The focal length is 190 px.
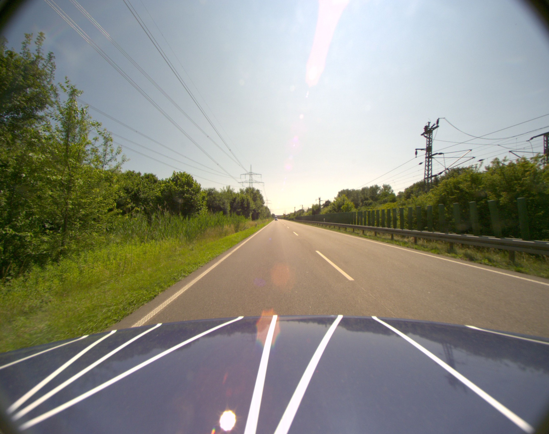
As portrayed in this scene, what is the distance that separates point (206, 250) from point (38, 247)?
5.73 meters

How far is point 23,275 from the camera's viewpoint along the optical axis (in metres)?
5.77

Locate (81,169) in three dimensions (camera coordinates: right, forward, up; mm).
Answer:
(-7797, 7762, 1995)

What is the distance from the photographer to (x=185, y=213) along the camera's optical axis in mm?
16874

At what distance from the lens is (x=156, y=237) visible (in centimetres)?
1185

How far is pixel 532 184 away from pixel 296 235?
13.0 meters

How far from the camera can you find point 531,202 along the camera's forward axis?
742 centimetres

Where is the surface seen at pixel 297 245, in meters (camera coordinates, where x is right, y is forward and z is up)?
(1.32, 11.51, -1.54)

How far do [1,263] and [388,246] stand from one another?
1438 cm

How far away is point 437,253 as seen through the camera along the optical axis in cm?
772

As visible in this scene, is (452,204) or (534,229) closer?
(534,229)

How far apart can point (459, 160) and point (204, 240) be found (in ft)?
86.0

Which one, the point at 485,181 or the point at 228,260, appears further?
the point at 485,181

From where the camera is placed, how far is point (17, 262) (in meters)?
5.83

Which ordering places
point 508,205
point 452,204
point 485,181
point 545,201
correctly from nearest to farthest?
1. point 545,201
2. point 508,205
3. point 485,181
4. point 452,204

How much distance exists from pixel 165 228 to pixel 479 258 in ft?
53.1

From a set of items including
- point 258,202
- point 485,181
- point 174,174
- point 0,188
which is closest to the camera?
point 0,188

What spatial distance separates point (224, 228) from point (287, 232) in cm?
711

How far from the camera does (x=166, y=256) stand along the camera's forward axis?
8.41 metres

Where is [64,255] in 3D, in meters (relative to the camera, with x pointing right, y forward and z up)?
(-8.53, 7.77, -1.48)

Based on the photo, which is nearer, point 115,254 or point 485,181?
point 115,254

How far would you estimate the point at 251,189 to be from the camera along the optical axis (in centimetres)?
5997

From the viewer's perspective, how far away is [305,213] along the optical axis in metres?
72.0
